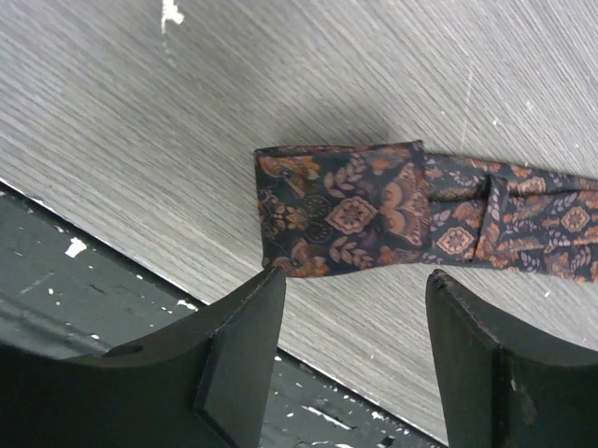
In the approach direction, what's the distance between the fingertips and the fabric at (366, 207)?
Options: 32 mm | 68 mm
32 mm
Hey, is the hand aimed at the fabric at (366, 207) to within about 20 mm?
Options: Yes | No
Yes
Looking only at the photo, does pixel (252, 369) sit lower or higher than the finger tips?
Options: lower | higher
lower
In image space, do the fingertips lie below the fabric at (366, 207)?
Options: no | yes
yes
